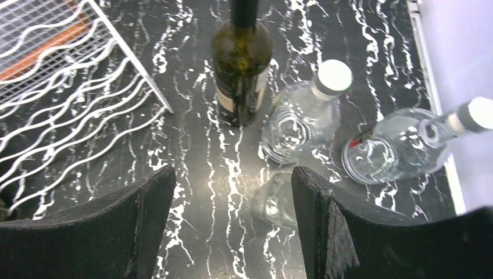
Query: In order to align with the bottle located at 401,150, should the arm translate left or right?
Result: Right.
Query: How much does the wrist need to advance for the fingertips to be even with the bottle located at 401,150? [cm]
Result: 11.3 centimeters forward.
